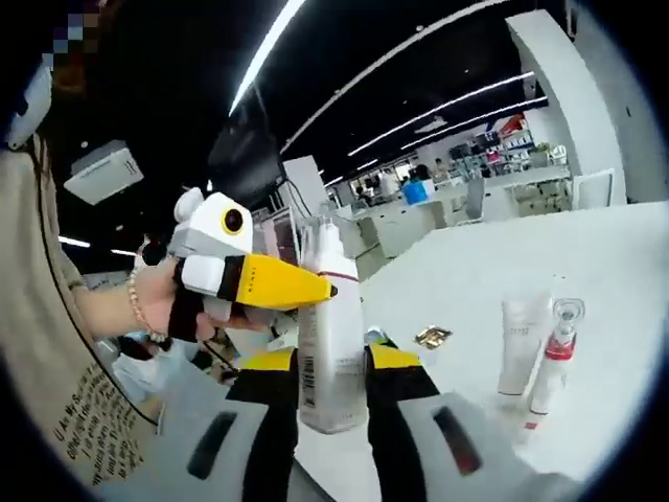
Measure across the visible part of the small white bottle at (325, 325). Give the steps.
Physical size ≈ 3.2 cm
Opposite edges: (299, 326), (363, 325)
Size in pixels = sqrt((363 - 299)^2 + (326 - 325)^2) = 64 px
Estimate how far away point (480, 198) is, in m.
1.643
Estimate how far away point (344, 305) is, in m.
0.106
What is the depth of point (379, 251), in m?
3.876
